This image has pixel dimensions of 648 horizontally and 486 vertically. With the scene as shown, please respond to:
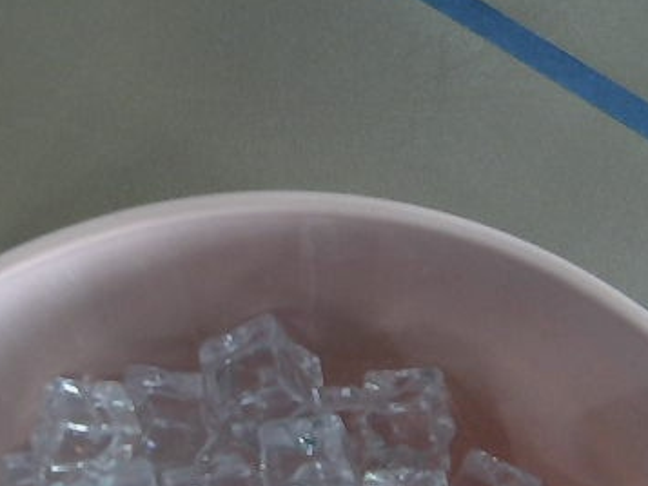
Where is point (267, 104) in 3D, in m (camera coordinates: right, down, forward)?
(-0.016, -0.040, 0.242)

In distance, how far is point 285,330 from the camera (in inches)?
7.35

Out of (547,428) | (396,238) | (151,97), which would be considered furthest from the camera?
(151,97)

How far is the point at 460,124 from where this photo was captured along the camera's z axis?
250 mm

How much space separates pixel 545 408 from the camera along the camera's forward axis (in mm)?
180

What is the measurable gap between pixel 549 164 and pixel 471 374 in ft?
0.30

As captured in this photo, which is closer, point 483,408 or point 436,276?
point 436,276

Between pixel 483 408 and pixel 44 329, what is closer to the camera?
pixel 44 329

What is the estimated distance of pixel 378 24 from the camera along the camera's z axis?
0.827 feet

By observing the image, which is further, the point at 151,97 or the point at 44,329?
the point at 151,97

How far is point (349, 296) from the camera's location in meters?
0.17

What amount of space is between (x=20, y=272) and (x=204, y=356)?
0.06 m

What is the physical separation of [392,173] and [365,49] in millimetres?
38

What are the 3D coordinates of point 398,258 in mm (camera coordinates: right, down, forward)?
(14, 3, 158)

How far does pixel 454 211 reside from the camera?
0.804 ft

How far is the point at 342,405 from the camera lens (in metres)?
0.19

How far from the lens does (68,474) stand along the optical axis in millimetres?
172

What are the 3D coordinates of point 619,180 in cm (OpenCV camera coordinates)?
(8.8, -1.8, 25.5)

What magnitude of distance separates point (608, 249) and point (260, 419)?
0.12 m

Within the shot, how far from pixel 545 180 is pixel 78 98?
13.7 cm

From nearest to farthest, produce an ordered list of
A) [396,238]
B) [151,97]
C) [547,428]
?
[396,238] → [547,428] → [151,97]

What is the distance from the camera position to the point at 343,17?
25.1 cm

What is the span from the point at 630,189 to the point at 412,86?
0.235ft
